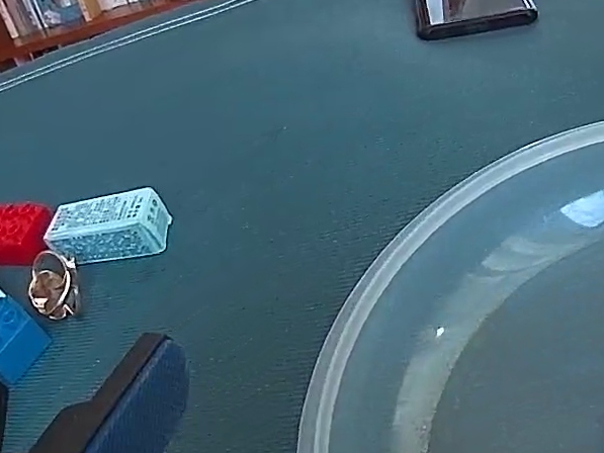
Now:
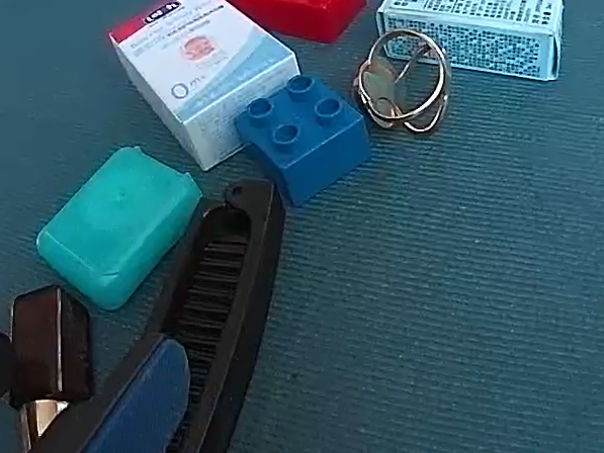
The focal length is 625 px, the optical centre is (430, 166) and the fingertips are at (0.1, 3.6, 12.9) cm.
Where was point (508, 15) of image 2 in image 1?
[114, 217]
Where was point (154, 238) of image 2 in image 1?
out of view
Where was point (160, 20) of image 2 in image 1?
out of view
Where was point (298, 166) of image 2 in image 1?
out of view
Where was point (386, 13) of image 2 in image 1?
[48, 238]
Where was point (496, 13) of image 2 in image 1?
[106, 217]
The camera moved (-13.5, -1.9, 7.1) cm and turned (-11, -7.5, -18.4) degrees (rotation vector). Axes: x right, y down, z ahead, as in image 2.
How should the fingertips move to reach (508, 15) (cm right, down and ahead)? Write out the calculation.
Same point in image 1: (114, 217)
Lens distortion: too large to triangulate
Depth ≈ 21.3 cm
Right of the camera ≈ 2.7 cm
Down from the camera ≈ -5.3 cm
Offset = (right, down, depth) − fingertips = (2.7, -5.3, 21.3) − (0.1, 3.6, 12.9) = (2.6, -8.9, 8.4) cm
If I closed now, would that point be between the fingertips? no
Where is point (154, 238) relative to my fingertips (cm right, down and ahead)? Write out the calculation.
Same point in image 1: out of view, so can't triangulate
Depth ≈ 17.1 cm
Right of the camera ≈ -8.2 cm
Down from the camera ≈ 2.1 cm
Offset = (right, down, depth) − fingertips = (-8.2, 2.1, 17.1) − (0.1, 3.6, 12.9) = (-8.3, -1.5, 4.2) cm
If I closed now, would that point be between the fingertips? no
